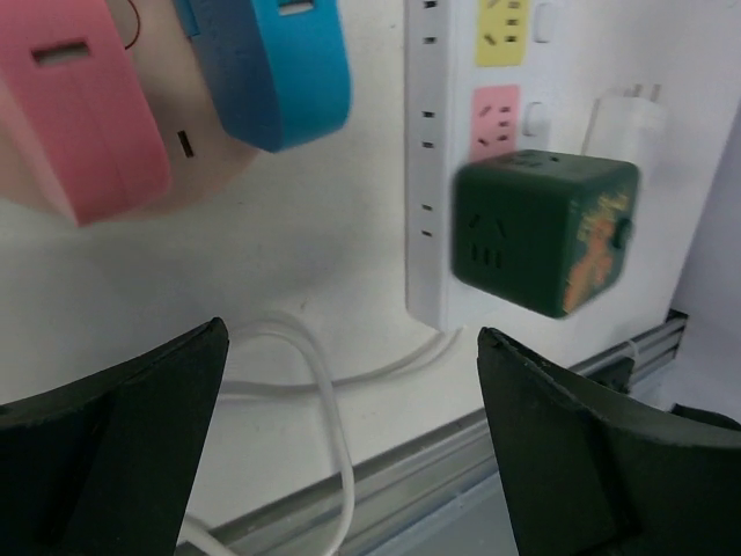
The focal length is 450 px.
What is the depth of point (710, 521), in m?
0.05
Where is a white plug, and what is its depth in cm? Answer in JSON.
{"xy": [629, 124], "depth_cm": 29.9}
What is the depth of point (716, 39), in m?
0.40
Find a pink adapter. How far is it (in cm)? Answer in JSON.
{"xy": [78, 118], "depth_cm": 6.3}
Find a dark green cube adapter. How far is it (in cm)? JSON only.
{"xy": [544, 219], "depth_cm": 16.8}
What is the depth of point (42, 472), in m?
0.07
